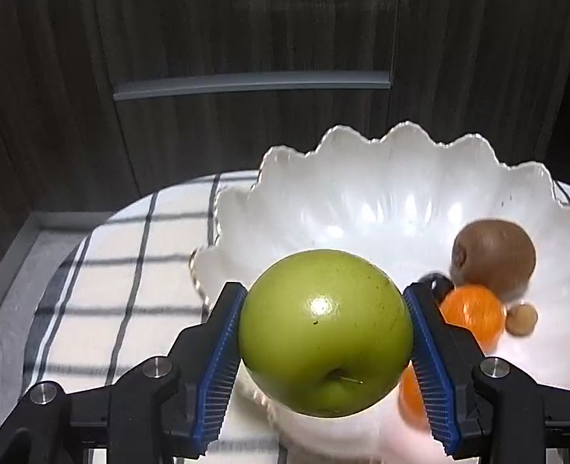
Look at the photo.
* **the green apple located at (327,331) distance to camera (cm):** 9.2
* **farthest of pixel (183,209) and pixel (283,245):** pixel (183,209)
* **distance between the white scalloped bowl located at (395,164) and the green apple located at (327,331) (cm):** 27.5
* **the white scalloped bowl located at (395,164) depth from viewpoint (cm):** 34.0
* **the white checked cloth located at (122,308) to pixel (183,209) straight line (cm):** 12.2
